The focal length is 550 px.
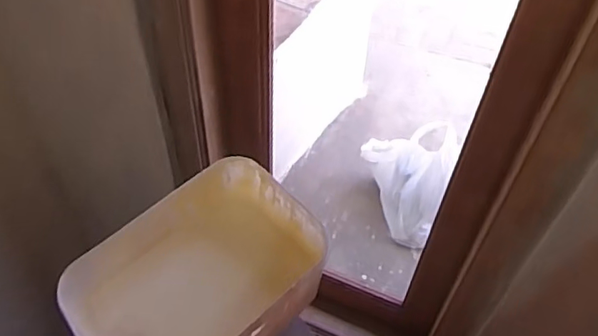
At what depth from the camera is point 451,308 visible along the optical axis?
0.78 m

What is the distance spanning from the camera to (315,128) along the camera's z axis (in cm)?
174.5

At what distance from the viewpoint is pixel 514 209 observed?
0.59m

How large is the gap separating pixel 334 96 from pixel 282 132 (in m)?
0.34

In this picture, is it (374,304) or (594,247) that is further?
(374,304)

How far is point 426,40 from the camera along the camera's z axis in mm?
2309

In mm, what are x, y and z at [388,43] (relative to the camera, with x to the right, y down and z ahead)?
(366, -516, 2294)

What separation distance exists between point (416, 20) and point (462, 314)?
5.705 feet

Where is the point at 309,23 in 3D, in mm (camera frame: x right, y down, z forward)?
(26, -376, 1436)

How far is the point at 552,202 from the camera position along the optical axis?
1.790ft

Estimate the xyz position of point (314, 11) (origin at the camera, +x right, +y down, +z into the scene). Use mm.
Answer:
(39, -409, 1437)

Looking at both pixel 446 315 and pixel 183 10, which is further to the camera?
pixel 446 315

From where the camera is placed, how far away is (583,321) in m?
0.68

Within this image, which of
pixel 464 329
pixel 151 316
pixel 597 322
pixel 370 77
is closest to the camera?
pixel 151 316

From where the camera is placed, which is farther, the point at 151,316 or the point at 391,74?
the point at 391,74

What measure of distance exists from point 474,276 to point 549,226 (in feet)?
0.52

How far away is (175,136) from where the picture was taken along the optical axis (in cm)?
73.8

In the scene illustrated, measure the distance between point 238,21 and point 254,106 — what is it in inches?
5.33

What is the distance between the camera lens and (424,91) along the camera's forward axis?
2121 millimetres

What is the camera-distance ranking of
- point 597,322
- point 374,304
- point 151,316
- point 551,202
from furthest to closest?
point 374,304, point 597,322, point 551,202, point 151,316

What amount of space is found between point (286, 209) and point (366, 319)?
584 mm

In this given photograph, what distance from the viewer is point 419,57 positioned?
2286 millimetres

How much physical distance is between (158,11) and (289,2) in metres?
0.87
